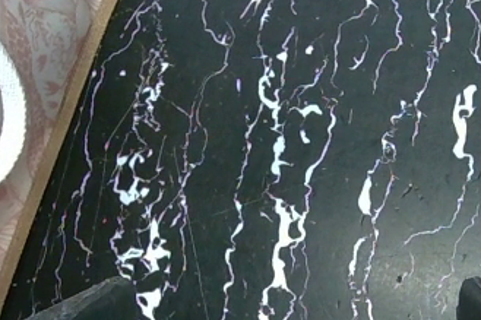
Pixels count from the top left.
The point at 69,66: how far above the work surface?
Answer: Approx. 22 millimeters
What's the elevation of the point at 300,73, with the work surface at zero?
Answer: Approx. 0 millimeters
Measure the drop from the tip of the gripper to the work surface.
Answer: Approx. 236 millimeters
